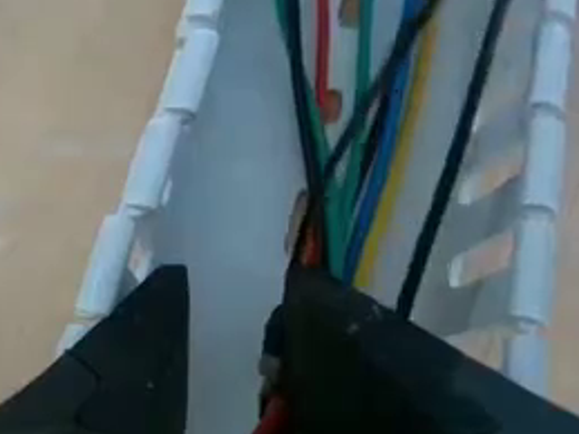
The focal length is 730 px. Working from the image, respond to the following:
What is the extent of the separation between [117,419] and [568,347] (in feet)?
0.34

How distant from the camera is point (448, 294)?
0.14 m

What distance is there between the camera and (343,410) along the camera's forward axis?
0.07 meters

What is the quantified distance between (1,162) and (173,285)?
56 mm

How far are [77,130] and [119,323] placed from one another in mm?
66

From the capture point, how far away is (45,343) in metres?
0.12

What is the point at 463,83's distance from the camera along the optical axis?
0.15 metres

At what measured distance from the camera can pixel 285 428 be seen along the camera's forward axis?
0.10 m

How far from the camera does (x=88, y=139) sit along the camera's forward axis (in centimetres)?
13.7

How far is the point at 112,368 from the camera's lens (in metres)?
0.07

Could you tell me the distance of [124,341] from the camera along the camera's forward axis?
7.7 cm

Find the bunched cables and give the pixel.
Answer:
[316,224]

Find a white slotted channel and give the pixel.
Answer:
[202,34]

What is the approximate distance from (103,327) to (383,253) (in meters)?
0.07

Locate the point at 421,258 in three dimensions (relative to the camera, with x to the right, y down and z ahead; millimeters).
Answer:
(23, 7, 141)

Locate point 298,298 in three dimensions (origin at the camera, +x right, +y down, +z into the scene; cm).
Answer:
(0.1, 1.0, 9.5)
